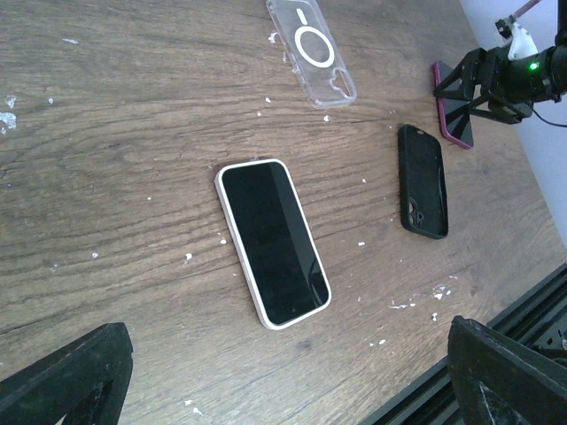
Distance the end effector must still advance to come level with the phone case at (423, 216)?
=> 32.9cm
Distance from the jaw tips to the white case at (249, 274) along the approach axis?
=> 17.6cm
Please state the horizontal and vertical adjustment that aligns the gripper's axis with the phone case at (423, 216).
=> right: 17.4cm, then down: 11.5cm
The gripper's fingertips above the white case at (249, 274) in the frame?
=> no
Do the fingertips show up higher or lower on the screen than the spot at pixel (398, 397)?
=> higher
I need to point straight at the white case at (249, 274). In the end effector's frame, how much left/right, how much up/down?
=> left: 3.3cm, then down: 9.9cm
